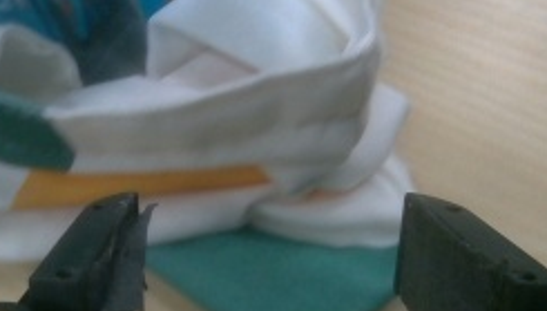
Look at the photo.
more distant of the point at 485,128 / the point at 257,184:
The point at 485,128.
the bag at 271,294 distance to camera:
166 millimetres.
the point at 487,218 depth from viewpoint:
188 millimetres.
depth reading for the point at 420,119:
213 millimetres.
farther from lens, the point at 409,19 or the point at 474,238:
The point at 409,19.
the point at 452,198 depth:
193 millimetres.
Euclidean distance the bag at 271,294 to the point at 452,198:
81 millimetres.
